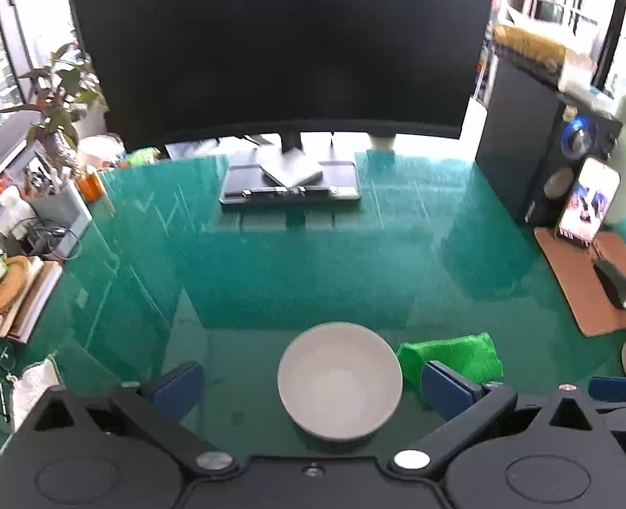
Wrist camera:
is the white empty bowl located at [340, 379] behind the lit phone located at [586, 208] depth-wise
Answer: No
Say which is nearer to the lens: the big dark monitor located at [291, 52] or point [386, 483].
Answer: Point [386, 483]
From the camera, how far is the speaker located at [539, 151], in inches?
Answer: 15.7 inches
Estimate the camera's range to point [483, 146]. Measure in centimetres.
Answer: 56.8 centimetres
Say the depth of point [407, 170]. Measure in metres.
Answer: 0.576 metres
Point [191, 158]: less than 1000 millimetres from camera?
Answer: Yes
